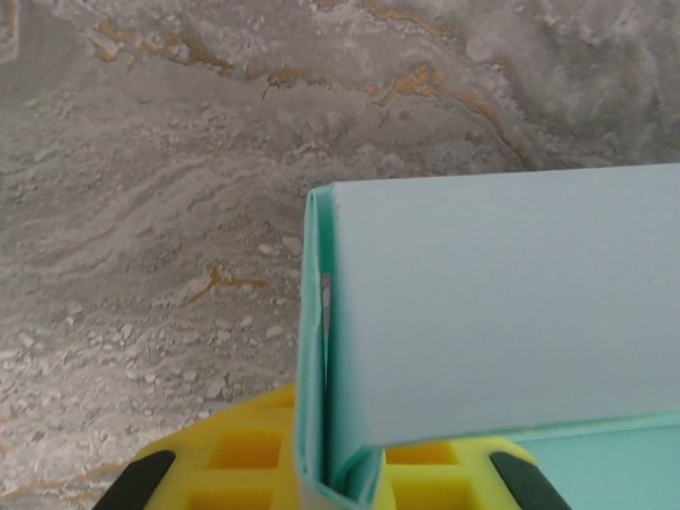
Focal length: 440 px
<question>What's the left-right and up-down distance between where the gripper is pointing and the paper box at (x=500, y=309) in centimetres? Tell me briefly.</question>
<answer>Jog 2.5 cm right and 3.5 cm up.</answer>
